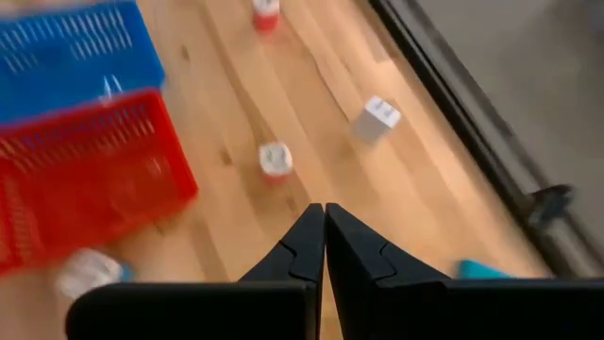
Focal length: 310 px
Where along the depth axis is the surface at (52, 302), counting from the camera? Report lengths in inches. I'd say 9.8 inches.
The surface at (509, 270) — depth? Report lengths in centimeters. The surface at (509, 270) sits about 33.7 centimeters away.
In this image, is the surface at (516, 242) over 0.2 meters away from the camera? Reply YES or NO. YES.
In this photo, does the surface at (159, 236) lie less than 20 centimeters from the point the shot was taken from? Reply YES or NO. NO.
